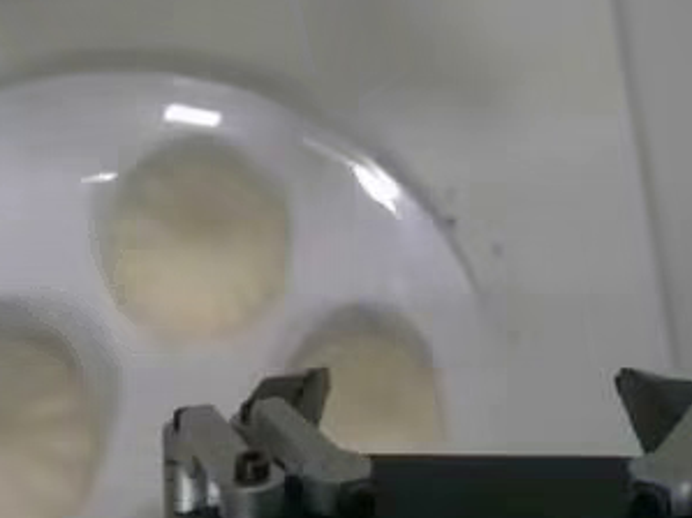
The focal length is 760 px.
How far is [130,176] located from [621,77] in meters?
0.288

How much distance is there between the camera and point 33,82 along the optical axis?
0.330m

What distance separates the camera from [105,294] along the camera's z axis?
0.332 metres

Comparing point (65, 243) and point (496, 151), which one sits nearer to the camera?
point (65, 243)

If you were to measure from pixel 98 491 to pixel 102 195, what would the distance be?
0.120 m

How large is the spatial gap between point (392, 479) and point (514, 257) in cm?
25.5

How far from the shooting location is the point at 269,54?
0.370 m

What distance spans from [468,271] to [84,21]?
215 millimetres

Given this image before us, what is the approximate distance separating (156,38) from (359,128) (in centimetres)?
10.3

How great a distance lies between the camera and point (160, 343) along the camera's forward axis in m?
0.337

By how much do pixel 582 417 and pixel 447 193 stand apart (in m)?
0.141

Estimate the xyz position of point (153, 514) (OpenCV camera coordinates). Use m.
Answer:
(-0.077, 0.104, 0.329)

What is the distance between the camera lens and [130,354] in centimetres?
33.3

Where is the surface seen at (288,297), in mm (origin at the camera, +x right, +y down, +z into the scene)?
(-25, 17, 357)

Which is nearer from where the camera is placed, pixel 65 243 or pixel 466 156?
pixel 65 243

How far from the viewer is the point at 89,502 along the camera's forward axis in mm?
321

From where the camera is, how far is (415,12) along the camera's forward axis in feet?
1.315

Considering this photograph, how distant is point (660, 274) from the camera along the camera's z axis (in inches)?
16.97

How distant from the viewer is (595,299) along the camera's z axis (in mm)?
413

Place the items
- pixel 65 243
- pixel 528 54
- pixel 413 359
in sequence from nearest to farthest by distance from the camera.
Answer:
pixel 65 243 < pixel 413 359 < pixel 528 54

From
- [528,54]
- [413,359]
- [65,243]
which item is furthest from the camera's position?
[528,54]

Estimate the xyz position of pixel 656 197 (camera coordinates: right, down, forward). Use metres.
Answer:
(0.187, -0.037, 0.437)

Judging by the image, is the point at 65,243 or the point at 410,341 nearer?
the point at 65,243
